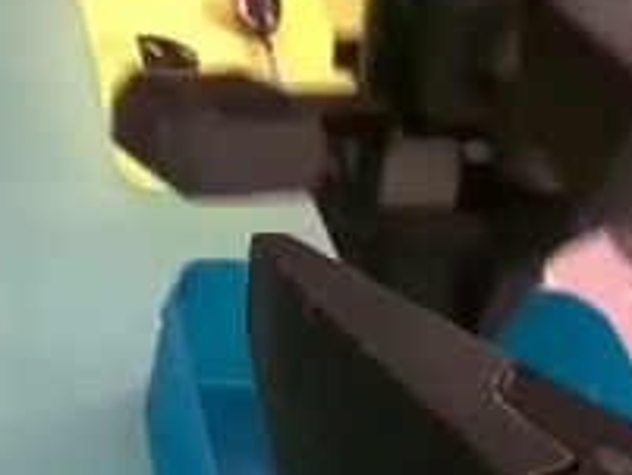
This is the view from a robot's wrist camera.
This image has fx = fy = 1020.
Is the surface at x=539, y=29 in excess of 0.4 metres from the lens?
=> no
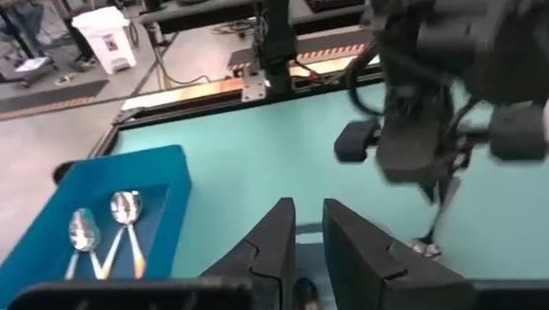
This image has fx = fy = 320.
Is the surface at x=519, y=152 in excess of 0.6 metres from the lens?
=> no
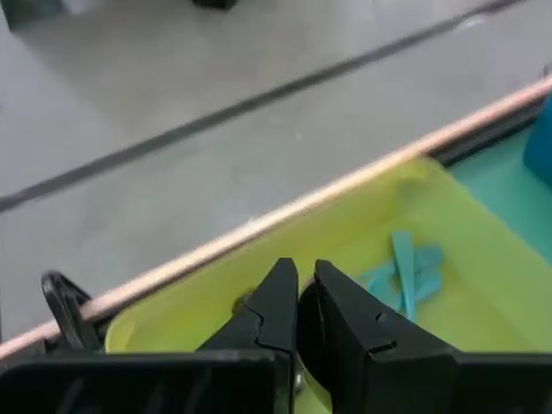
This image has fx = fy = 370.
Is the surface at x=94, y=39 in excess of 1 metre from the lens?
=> yes
